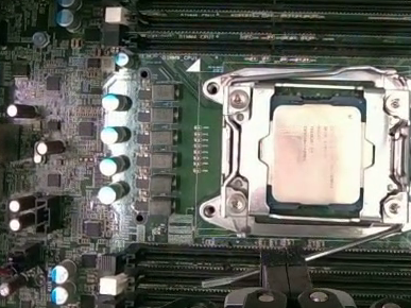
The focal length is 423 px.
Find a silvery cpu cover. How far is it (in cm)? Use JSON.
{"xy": [387, 152], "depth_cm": 18.5}
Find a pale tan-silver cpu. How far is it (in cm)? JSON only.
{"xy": [316, 156], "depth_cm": 18.4}
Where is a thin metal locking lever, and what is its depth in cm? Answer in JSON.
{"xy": [351, 244], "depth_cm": 18.8}
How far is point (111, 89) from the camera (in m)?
0.195
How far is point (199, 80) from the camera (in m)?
0.194
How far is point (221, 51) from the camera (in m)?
0.193
